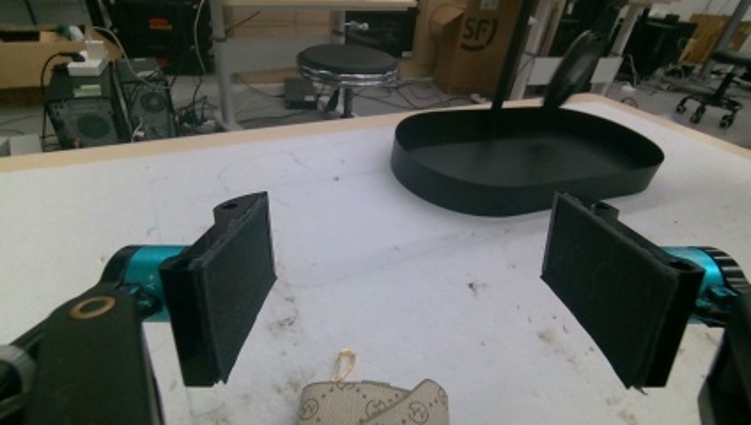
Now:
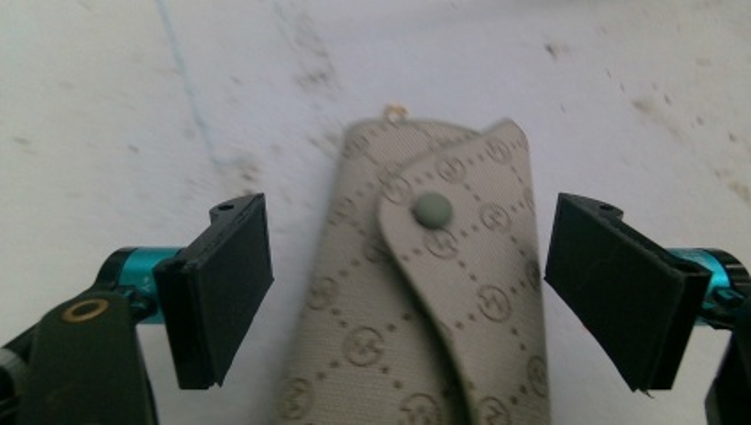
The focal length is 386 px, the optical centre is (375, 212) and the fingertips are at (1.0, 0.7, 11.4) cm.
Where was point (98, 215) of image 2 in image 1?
out of view
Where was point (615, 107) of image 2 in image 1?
[524, 339]
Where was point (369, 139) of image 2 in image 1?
[319, 400]
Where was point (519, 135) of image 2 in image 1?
[438, 392]
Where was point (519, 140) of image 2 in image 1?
[438, 398]
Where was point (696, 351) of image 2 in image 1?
out of view
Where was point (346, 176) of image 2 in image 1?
out of view
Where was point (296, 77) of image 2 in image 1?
[268, 323]
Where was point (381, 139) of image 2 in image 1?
[329, 400]
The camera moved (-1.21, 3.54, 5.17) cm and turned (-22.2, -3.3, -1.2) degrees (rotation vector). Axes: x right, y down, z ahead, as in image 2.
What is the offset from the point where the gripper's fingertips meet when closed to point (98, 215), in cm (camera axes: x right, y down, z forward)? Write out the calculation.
Match in image 1: out of view, so can't triangulate
Estimated depth ≈ 12.8 cm
Right of the camera = (x - centre x) × depth / focal length = (98 - 375) × 12.8 / 386 = -9.2 cm
Down from the camera = (y - centre y) × depth / focal length = (215 - 212) × 12.8 / 386 = 0.1 cm
From the fingertips = (right, down, depth) - fingertips = (-9.2, 0.1, 12.8) - (1.0, 0.7, 11.4) = (-10.2, -0.6, 1.4) cm
Between the fingers? no
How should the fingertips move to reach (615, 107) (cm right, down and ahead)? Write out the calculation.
Match in image 1: (524, 339)
Lens distortion: small
With the camera's turn undone = (524, 339) rotated by (22.2, 3.3, 1.2) degrees = (541, 189)
Parallax in y = 189 - 107 = 82 px
Pixels from centre = 189 - 212 = -23 px
Depth = (focal length × move down - pixels from centre × move ahead) / parallax = (386 × 3.54 - (-23) × 5.17) / 82 = (1366.44 - (-118.91)) / 82 = 1485.35 / 82 = 18.1 cm
Right of the camera = (x - centre x) × depth / focal length = (615 - 375) × 18.1 / 386 = 11.3 cm
Down from the camera = (y - centre y) × depth / focal length = (107 - 212) × 18.1 / 386 = -4.9 cm
From the fingertips = (right, down, depth) - fingertips = (11.3, -4.9, 18.1) - (1.0, 0.7, 11.4) = (10.3, -5.6, 6.7) cm
Between the fingers? no
